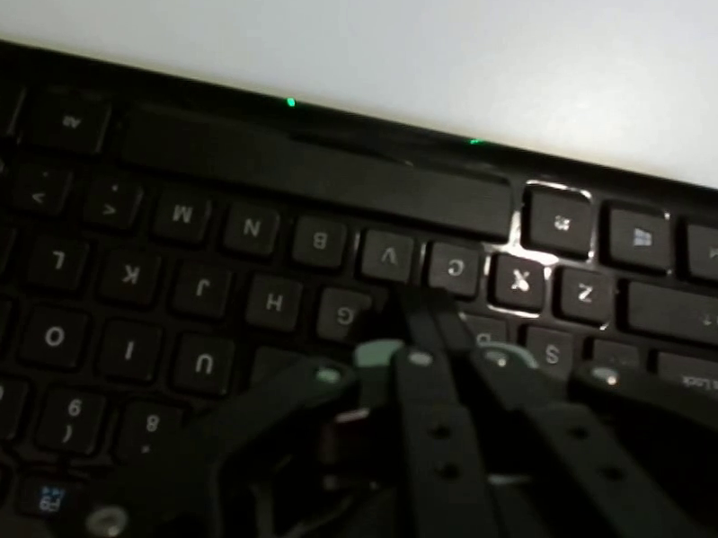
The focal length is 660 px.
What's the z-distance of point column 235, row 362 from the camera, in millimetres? 167 millimetres
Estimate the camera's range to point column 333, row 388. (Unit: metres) 0.116 metres
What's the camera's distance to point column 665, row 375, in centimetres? 18.7 centimetres
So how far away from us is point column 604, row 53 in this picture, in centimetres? 23.0 centimetres
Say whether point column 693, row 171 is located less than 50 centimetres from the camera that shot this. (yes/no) yes
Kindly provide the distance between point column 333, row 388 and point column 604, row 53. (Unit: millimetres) 171 millimetres
